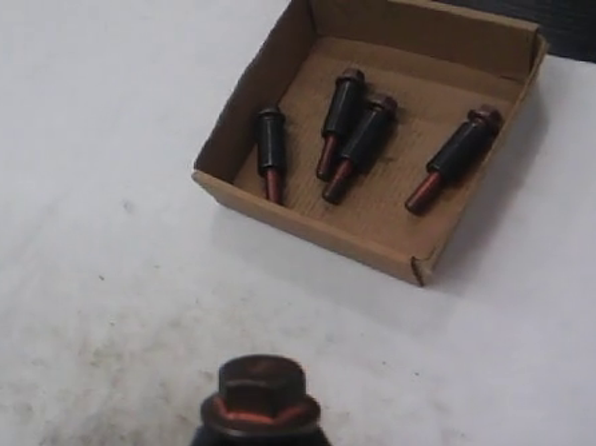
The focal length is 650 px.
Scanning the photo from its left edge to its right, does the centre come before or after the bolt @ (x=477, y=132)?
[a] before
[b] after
a

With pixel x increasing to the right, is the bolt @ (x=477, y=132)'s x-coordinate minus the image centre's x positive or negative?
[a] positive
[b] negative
a

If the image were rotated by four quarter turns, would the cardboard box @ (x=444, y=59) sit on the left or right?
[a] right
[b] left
a

